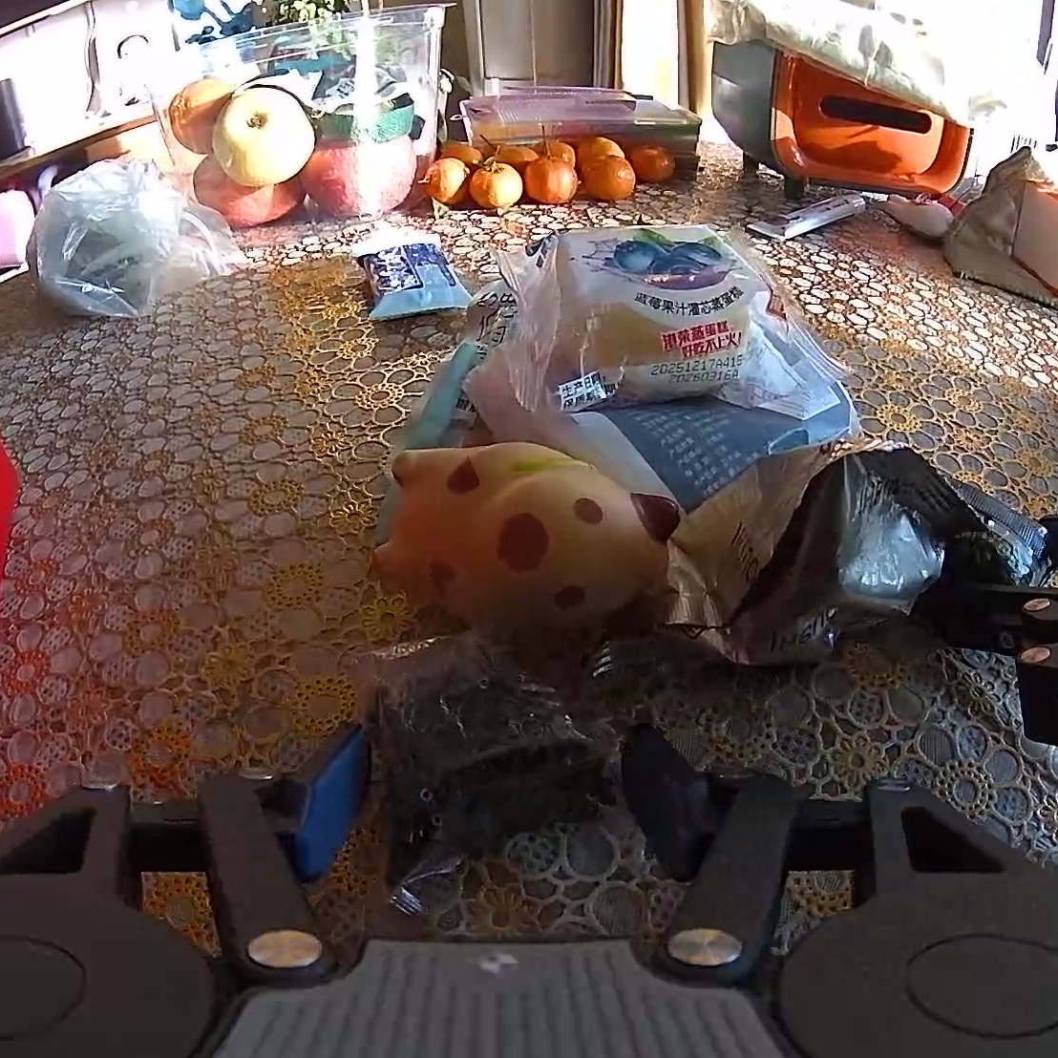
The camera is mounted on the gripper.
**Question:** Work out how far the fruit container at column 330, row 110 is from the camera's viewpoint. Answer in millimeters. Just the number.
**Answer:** 386

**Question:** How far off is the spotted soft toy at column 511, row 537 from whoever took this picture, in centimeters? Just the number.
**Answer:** 15.5

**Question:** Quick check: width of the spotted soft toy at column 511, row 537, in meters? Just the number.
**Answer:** 0.044

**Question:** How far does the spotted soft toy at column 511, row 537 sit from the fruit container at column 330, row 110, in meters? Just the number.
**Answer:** 0.386

